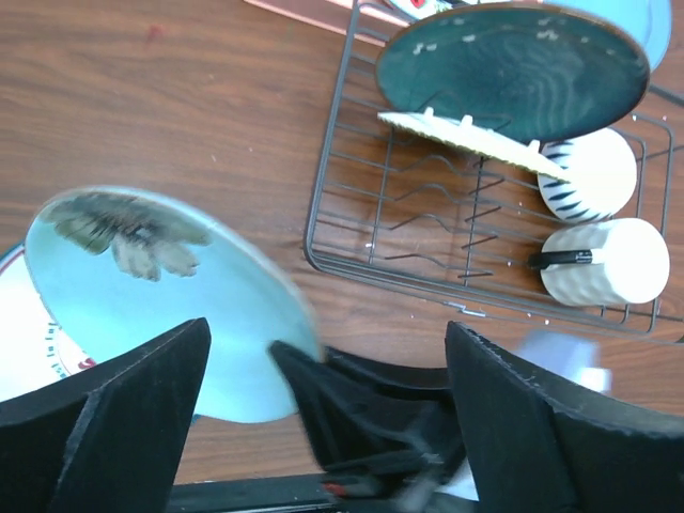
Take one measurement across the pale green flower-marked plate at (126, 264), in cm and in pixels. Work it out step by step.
Physical size ≈ 14.7 cm
Edge pixels: (32, 225), (266, 348)
Apparent size = √((266 - 32)² + (348 - 225)²) = 264 px
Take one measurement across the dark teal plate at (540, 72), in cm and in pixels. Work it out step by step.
Physical size ≈ 19.4 cm
Edge pixels: (395, 36), (640, 100)
Apparent size = √((640 - 395)² + (100 - 36)²) = 253 px
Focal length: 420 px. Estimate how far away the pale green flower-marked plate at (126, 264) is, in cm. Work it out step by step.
Distance = focal length × physical size / apparent size = 420 × 14.7 / 264 = 23.4 cm
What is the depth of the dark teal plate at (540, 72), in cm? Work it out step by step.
Distance = focal length × physical size / apparent size = 420 × 19.4 / 253 = 32.2 cm
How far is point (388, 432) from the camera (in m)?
0.183
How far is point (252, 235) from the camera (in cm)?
39.6
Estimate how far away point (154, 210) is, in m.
0.198
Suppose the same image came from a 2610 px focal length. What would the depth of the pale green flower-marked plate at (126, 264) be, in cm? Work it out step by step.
Distance = focal length × physical size / apparent size = 2610 × 14.7 / 264 = 145.3 cm
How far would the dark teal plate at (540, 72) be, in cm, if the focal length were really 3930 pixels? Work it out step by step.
Distance = focal length × physical size / apparent size = 3930 × 19.4 / 253 = 301.4 cm
